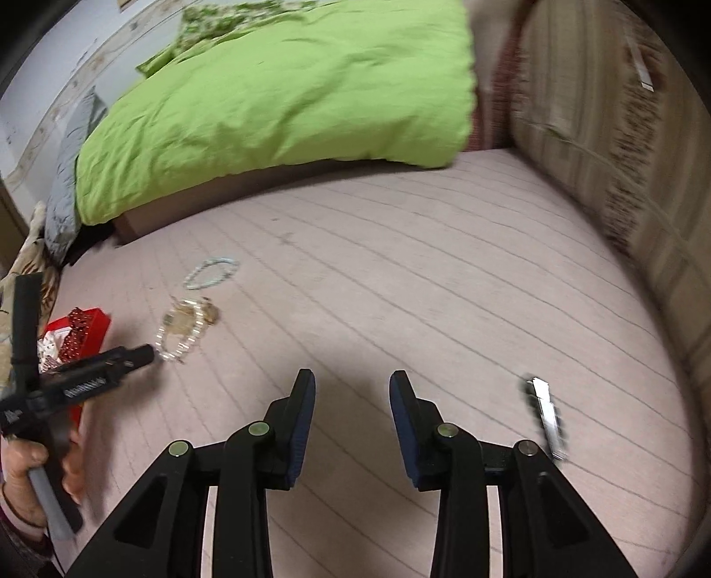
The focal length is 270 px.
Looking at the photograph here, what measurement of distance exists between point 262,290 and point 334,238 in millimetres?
87

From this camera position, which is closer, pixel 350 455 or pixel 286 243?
pixel 350 455

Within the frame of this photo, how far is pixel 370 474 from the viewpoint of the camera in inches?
5.49

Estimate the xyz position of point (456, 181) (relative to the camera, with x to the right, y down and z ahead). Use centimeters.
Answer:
(13.3, -15.9, 30.0)

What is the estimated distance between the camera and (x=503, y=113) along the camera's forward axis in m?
0.32

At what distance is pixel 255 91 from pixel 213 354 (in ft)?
0.98

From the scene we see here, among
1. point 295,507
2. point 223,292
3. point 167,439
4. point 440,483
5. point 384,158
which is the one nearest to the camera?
point 440,483

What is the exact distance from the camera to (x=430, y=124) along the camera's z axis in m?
0.26

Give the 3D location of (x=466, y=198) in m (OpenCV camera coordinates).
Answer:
(0.133, -0.125, 0.274)

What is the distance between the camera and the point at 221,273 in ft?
0.91

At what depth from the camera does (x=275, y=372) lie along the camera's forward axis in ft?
0.63

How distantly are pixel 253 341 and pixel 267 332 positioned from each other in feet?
0.05

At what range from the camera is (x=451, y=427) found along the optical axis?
0.266 ft

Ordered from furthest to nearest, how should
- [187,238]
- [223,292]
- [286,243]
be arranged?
1. [187,238]
2. [286,243]
3. [223,292]

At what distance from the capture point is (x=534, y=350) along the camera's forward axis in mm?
158

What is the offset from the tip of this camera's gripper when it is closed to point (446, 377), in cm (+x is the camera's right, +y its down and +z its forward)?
(6.1, 0.8, 3.6)

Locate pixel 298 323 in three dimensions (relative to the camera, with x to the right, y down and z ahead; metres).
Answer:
(-0.041, 0.012, 0.215)

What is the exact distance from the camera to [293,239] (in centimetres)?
28.3

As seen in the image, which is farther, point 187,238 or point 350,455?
point 187,238

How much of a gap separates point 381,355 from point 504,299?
10.5 centimetres

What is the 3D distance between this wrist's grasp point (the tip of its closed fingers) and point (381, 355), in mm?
59

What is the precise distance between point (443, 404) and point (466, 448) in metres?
0.09

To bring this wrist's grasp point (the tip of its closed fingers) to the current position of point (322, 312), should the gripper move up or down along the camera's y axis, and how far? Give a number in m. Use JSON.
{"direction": "up", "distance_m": 0.033}

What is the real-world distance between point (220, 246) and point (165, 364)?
0.16 meters

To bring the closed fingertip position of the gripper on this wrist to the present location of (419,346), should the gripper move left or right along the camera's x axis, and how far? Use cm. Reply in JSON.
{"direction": "right", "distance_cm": 4.6}

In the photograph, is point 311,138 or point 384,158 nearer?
point 311,138

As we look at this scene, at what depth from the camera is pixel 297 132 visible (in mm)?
269
